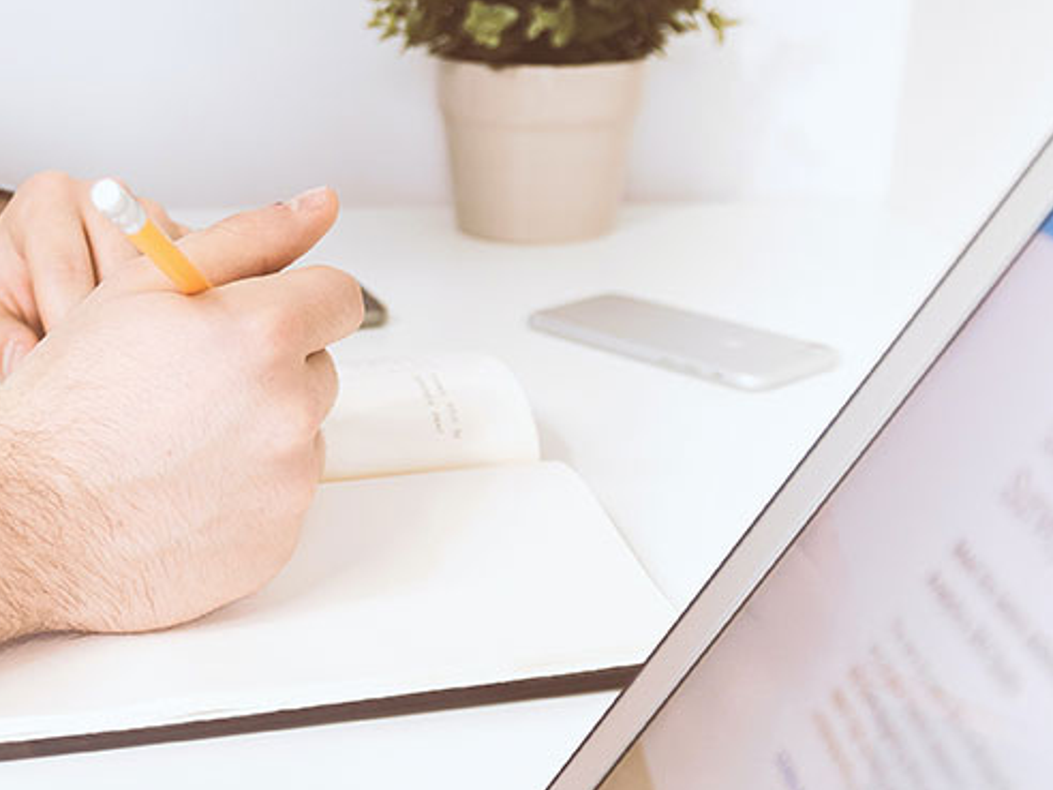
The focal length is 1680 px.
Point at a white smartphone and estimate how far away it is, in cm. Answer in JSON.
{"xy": [685, 341], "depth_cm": 69.1}
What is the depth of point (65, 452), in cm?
47.1
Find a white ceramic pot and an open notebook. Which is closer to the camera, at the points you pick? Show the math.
White ceramic pot: at (538, 146), depth ~ 82.9 cm
Open notebook: at (358, 594), depth ~ 48.4 cm
Compare the depths: 48.4 < 82.9
Answer: open notebook
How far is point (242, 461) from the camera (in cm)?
47.0
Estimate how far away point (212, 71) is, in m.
0.97
